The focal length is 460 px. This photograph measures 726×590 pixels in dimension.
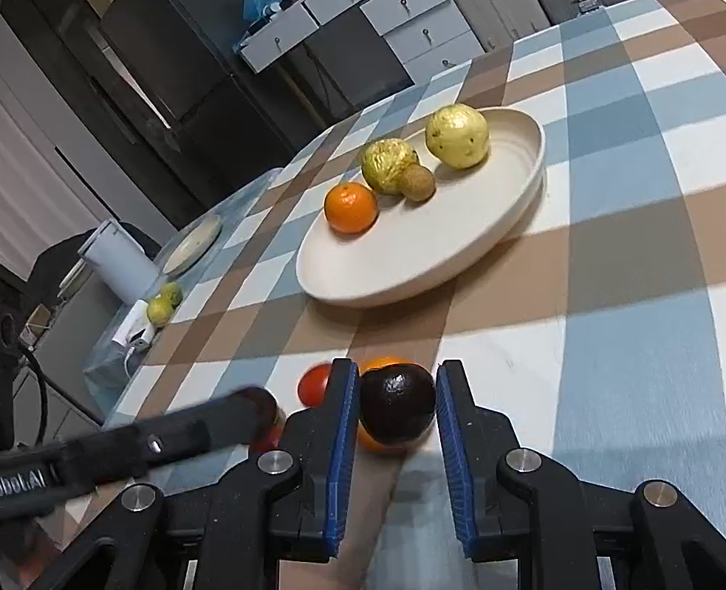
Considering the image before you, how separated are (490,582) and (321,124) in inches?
101.12

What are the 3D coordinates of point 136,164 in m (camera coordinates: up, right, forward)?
(0.918, -1.669, 2.913)

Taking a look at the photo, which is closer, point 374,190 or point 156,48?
point 374,190

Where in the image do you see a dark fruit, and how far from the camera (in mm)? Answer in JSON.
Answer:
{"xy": [396, 406], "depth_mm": 123}

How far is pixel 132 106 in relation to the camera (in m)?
2.483

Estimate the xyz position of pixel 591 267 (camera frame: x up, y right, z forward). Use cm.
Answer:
(1.2, 10.9, 19.8)

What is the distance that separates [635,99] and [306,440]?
1.056 ft

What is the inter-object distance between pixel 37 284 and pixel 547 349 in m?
2.103

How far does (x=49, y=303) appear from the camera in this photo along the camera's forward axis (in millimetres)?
1364

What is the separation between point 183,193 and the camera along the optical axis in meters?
3.009

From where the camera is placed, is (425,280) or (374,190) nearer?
(425,280)

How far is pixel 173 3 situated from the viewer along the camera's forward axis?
5.812ft

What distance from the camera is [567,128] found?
0.961 ft

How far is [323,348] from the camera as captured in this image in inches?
11.42

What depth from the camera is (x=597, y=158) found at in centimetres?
24.9

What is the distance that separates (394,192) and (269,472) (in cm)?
30.0

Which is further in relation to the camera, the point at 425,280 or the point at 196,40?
the point at 196,40

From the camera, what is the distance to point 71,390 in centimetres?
116.5
